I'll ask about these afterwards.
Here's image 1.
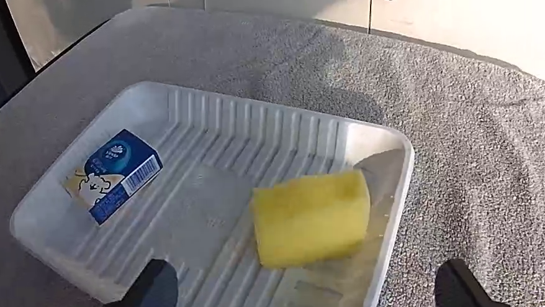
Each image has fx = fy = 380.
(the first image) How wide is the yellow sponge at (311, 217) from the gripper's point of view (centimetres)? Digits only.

6.4

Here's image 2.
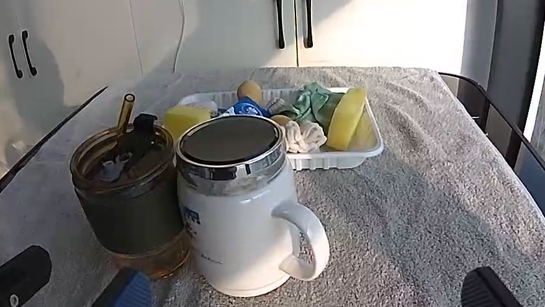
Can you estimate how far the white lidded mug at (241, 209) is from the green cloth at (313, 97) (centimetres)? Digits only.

26.9

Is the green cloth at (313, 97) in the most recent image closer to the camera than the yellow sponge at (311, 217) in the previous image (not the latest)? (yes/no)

No.

